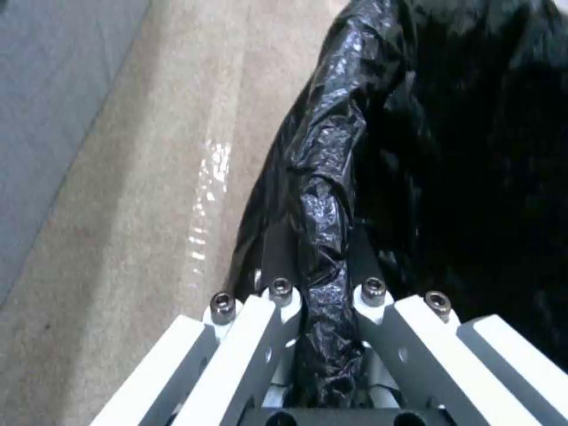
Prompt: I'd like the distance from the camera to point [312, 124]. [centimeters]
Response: It's 11.9cm away.

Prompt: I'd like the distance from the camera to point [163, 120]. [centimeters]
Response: It's 45.9cm away.

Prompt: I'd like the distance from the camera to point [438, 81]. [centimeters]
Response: It's 17.8cm away.

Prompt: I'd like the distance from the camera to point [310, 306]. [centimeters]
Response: It's 9.2cm away.

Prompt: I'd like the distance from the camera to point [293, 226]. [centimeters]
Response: It's 11.0cm away.

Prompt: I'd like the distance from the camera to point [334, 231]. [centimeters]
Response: It's 10.1cm away.

